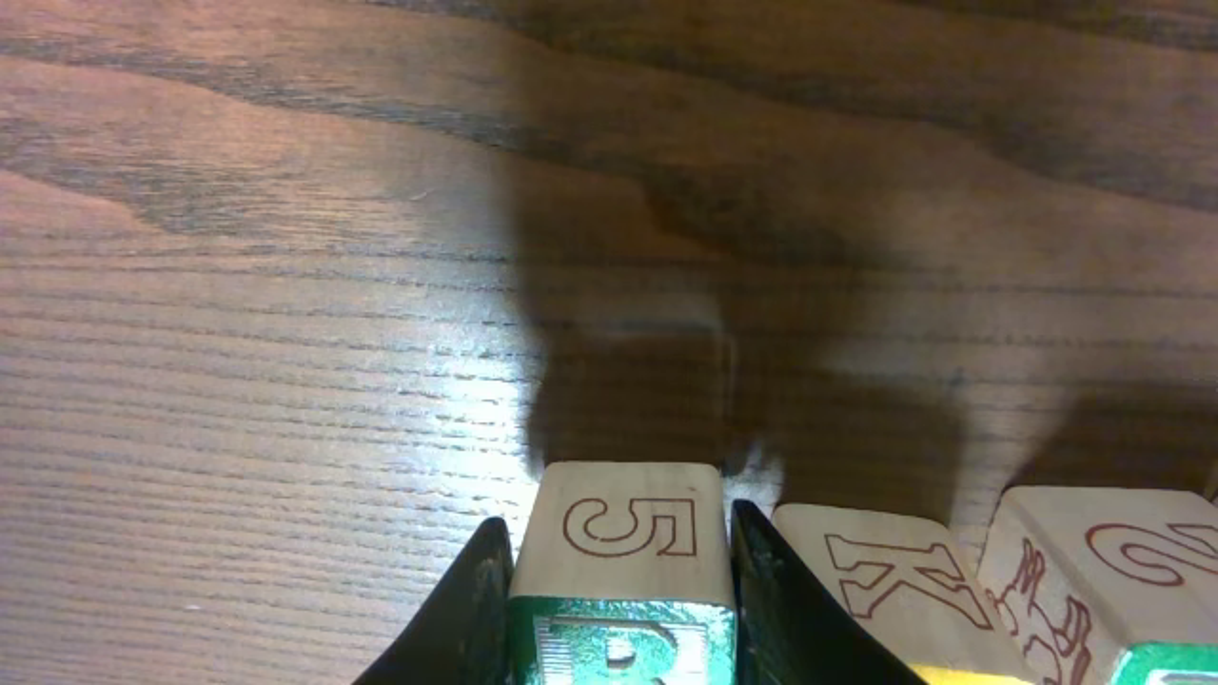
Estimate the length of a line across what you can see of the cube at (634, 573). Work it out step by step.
Physical size ≈ 2.8 cm
Edge pixels: (516, 573), (729, 573)
Apparent size = 729 − 516 = 213 px
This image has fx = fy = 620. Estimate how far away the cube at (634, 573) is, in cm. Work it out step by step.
Depth = focal length × physical size ÷ apparent size = 620 × 2.8 ÷ 213 = 8.2 cm
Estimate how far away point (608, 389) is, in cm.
10.1
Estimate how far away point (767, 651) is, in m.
0.071
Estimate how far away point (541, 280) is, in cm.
9.5
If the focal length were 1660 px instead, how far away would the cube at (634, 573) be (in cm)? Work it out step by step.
Depth = focal length × physical size ÷ apparent size = 1660 × 2.8 ÷ 213 = 21.8 cm
